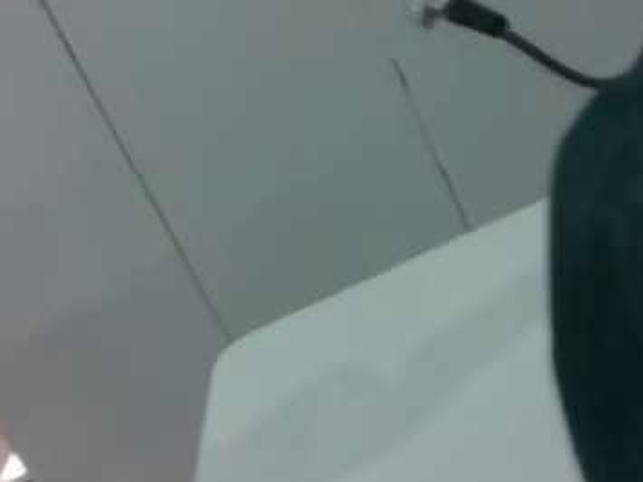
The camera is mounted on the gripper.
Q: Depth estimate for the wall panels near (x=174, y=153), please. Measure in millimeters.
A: 1321 millimeters
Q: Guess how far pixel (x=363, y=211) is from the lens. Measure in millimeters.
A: 1356 millimeters
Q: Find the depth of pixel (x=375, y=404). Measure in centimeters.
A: 51.9 centimeters
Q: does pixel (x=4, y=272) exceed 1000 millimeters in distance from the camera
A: yes
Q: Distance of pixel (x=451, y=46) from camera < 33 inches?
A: no
